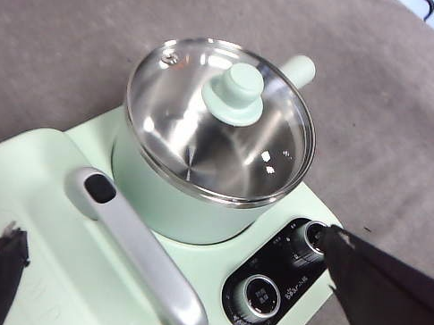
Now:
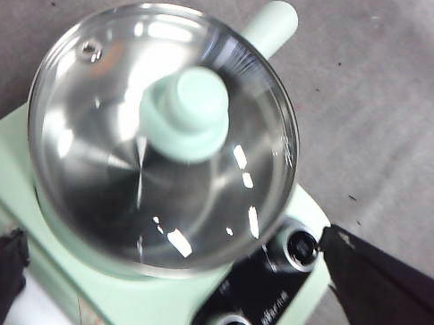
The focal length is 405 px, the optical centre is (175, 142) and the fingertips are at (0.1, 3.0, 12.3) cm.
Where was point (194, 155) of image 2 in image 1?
[238, 121]
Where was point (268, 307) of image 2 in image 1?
[290, 286]
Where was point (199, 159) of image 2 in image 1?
[241, 124]
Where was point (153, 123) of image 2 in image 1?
[211, 99]
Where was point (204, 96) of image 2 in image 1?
[247, 78]
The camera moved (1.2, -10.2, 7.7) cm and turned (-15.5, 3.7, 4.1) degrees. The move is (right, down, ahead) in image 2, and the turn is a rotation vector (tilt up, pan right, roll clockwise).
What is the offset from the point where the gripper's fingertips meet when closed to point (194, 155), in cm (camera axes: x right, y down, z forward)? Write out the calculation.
Match in image 1: (238, 121)
Lens distortion: small
Corrected for the turn = (238, 121) rotated by (15.5, -3.7, -4.1) degrees = (208, 4)
Disparity in y = 4 - 155 = -151 px
Pixels from centre = 4 - 142 = -138 px
Depth = (focal length * move down - pixels from centre * move ahead) / disparity = (405 * (-10.2) - (-138) * 7.7) / (-151) = (-4131 - (-1062.6)) / (-151) = -3068.4 / (-151) = 20.3 cm
Right of the camera = (x - centre x) * depth / focal length = (194 - 175) * 20.3 / 405 = 1.0 cm
Down from the camera = (y - centre y) * depth / focal length = (155 - 142) * 20.3 / 405 = 0.7 cm
From the fingertips = (right, down, depth) - fingertips = (1.0, 0.7, 20.3) - (0.1, 3.0, 12.3) = (0.9, -2.3, 8.0) cm
If I closed now, would that point be between the fingertips? no
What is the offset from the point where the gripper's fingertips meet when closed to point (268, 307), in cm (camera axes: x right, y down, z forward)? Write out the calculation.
Match in image 1: (290, 286)
Lens distortion: small
Corrected for the turn = (290, 286) rotated by (15.5, -3.7, -4.1) degrees = (262, 163)
Disparity in y = 163 - 307 = -144 px
Pixels from centre = 163 - 142 = 21 px
Depth = (focal length * move down - pixels from centre * move ahead) / disparity = (405 * (-10.2) - 21 * 7.7) / (-144) = (-4131 - 161.7) / (-144) = -4292.7 / (-144) = 29.8 cm
Right of the camera = (x - centre x) * depth / focal length = (268 - 175) * 29.8 / 405 = 6.8 cm
Down from the camera = (y - centre y) * depth / focal length = (307 - 142) * 29.8 / 405 = 12.1 cm
From the fingertips = (right, down, depth) - fingertips = (6.8, 12.1, 29.8) - (0.1, 3.0, 12.3) = (6.7, 9.1, 17.5) cm
If I closed now, would that point be between the fingertips? no
